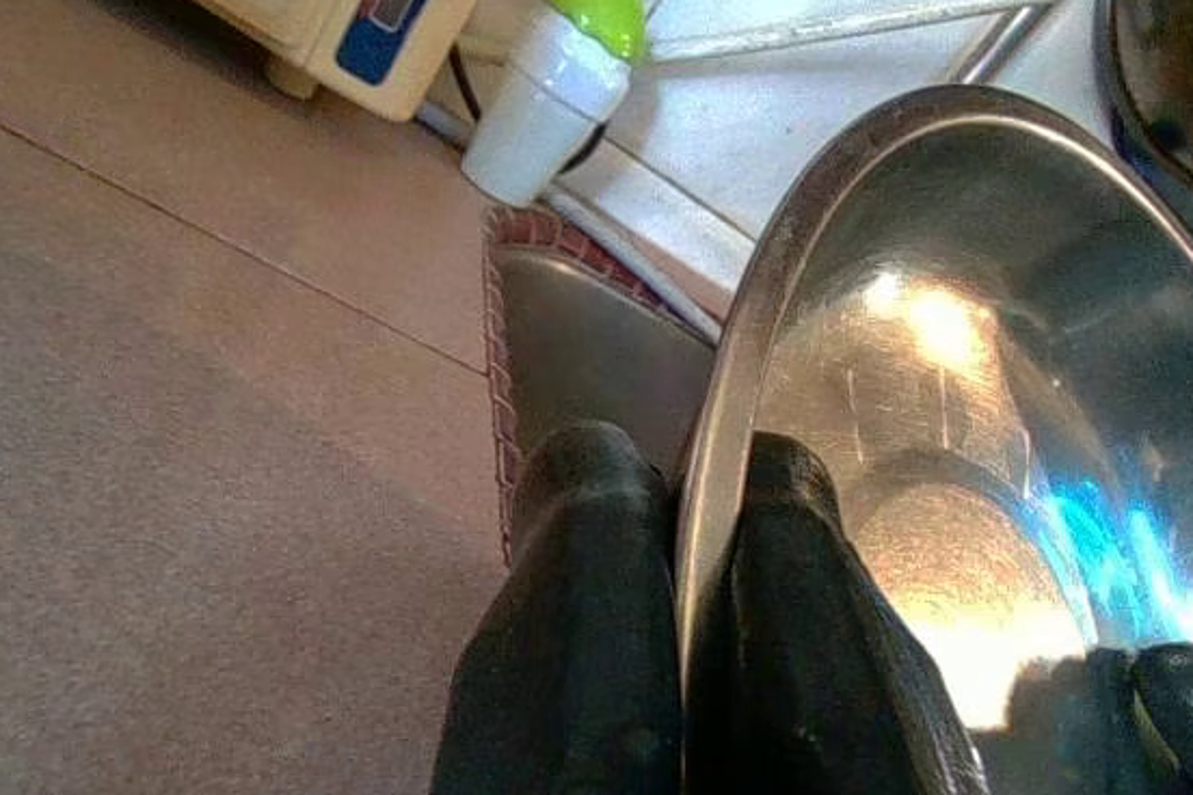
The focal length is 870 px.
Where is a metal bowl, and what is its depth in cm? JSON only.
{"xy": [1038, 402], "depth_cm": 17.7}
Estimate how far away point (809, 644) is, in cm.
6.3
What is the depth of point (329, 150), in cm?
31.4
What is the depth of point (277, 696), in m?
0.135
